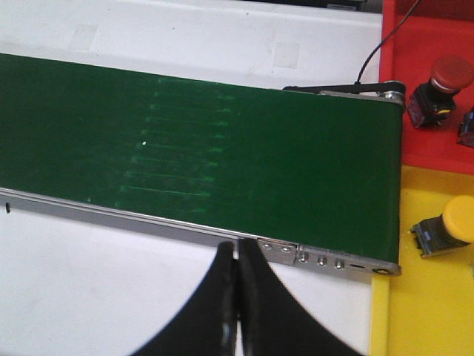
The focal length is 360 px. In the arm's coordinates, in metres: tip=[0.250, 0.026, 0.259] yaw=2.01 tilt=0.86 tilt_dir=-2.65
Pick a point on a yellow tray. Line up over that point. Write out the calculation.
Yellow tray: at (422, 307)
Going straight down, the gripper lands at: (260, 334)
Gap right in the image: about 0.146 m
Gap up in the image: about 0.021 m
Image right, in the arm's axes = (cos(yaw), sin(yaw)) = (cos(2.01), sin(2.01)) = (-0.425, 0.905)
Image up, in the arm's axes = (-sin(yaw), cos(yaw)) = (-0.905, -0.425)
Move = gap right * image right + gap up * image up = 0.146 * (-0.425, 0.905) + 0.021 * (-0.905, -0.425) = (-0.081, 0.123) m
New position = tip + move = (0.250, 0.026) + (-0.081, 0.123) = (0.169, 0.149) m
Distance to move = sqrt((-0.081)^2 + 0.123^2) = 0.147 m
Already lined up (within 0.02 m)? 0.147 >= 0.02, so no
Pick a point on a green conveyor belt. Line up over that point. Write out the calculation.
Green conveyor belt: at (297, 167)
Going straight down, the gripper lands at: (260, 334)
Gap right in the image: about 0.039 m
Gap up in the image: about 0.128 m
Image right, in the arm's axes = (cos(yaw), sin(yaw)) = (cos(2.01), sin(2.01)) = (-0.425, 0.905)
Image up, in the arm's axes = (-sin(yaw), cos(yaw)) = (-0.905, -0.425)
Move = gap right * image right + gap up * image up = 0.039 * (-0.425, 0.905) + 0.128 * (-0.905, -0.425) = (-0.132, -0.019) m
New position = tip + move = (0.250, 0.026) + (-0.132, -0.019) = (0.118, 0.007) m
Distance to move = sqrt((-0.132)^2 + (-0.019)^2) = 0.133 m
Already lined up (within 0.02 m)? 0.133 >= 0.02, so no
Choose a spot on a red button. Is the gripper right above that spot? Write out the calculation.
Red button: at (452, 72)
Going straight down, the gripper lands at: (260, 334)
Gap right in the image: about 0.189 m
Gap up in the image: about 0.214 m
Image right, in the arm's axes = (cos(yaw), sin(yaw)) = (cos(2.01), sin(2.01)) = (-0.425, 0.905)
Image up, in the arm's axes = (-sin(yaw), cos(yaw)) = (-0.905, -0.425)
Move = gap right * image right + gap up * image up = 0.189 * (-0.425, 0.905) + 0.214 * (-0.905, -0.425) = (-0.274, 0.080) m
New position = tip + move = (0.250, 0.026) + (-0.274, 0.080) = (-0.024, 0.106) m
Distance to move = sqrt((-0.274)^2 + 0.080^2) = 0.285 m
Lined up (within 0.02 m)? 0.285 >= 0.02, so no
